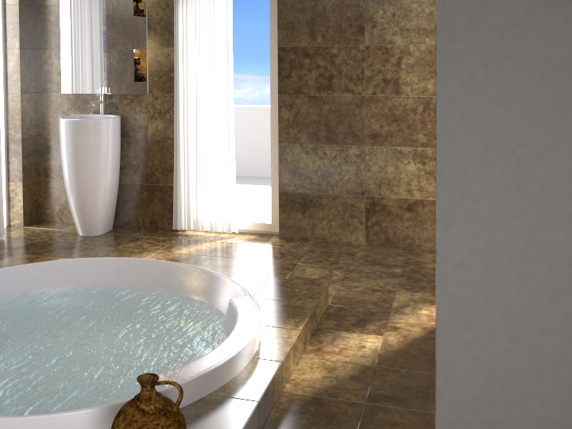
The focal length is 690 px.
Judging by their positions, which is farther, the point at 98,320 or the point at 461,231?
the point at 98,320

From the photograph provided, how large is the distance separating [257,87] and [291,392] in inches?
690

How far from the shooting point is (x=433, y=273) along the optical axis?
4.48 metres

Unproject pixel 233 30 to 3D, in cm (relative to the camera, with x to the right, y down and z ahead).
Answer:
(-150, -529, 1933)

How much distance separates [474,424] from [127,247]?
413cm

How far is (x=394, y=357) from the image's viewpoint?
332 centimetres

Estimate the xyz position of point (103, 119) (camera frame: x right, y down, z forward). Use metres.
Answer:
(-1.35, -0.69, 4.99)

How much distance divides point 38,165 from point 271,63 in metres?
2.15

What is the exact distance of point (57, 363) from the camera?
3.03 meters

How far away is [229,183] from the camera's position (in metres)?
5.17

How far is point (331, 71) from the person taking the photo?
4.84 metres

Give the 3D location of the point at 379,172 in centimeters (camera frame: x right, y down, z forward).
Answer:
(66, -30, 492)

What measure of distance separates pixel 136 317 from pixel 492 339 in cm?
268

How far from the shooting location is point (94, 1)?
5.16 meters

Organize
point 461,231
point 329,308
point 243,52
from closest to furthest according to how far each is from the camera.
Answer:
1. point 461,231
2. point 329,308
3. point 243,52

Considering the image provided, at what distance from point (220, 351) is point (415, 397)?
2.64ft

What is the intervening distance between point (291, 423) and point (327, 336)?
31.8 inches

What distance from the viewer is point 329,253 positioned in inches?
192

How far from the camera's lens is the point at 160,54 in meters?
5.13

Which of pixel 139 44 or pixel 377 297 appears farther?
pixel 139 44

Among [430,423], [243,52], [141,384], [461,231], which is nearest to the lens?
[461,231]

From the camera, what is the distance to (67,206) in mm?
5628

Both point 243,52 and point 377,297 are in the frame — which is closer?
point 377,297
